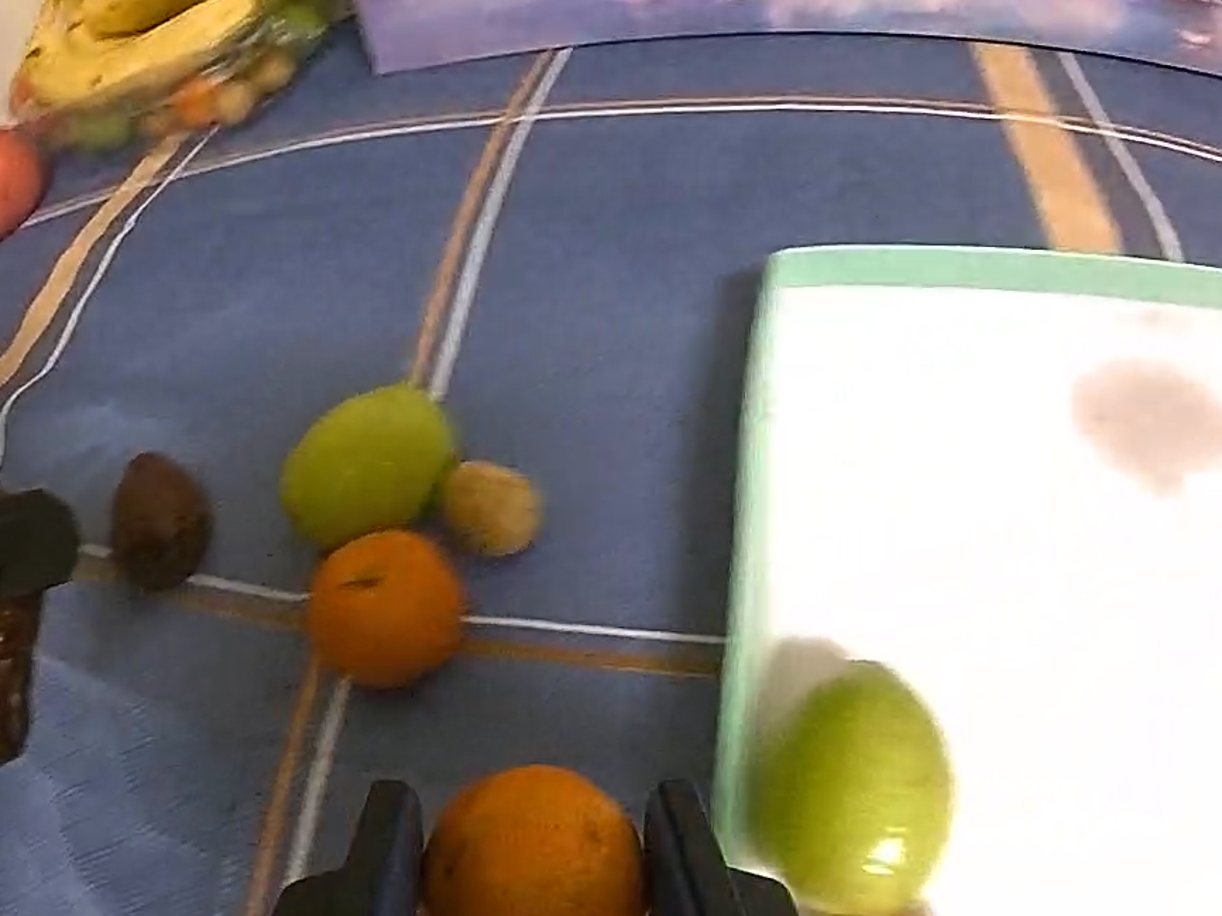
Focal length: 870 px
**Is the breadth of the small yellow fruit at pixel 493,508 smaller than 60 mm? Return a boolean.**
True

**For this image, determine the depth of the small yellow fruit at pixel 493,508. Roughly is fine.**
217 mm.

**The orange at pixel 531,884 is how far from the green fruit at pixel 853,788? Roughly is fine.**
71 mm.

**Ranking the green fruit at pixel 853,788 and the orange at pixel 531,884 by distance from the camera, which comes out farther?**
The green fruit.

